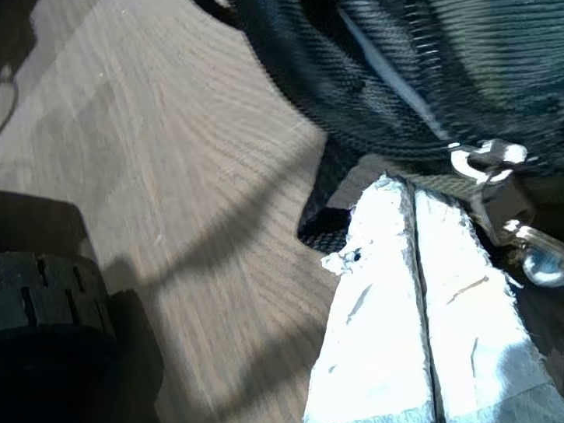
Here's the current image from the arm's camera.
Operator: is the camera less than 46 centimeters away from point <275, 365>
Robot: yes
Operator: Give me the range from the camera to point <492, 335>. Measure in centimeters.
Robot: 7.6 centimeters
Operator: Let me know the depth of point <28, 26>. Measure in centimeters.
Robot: 57.5 centimeters
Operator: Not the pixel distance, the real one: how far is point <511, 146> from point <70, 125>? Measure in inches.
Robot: 18.7 inches
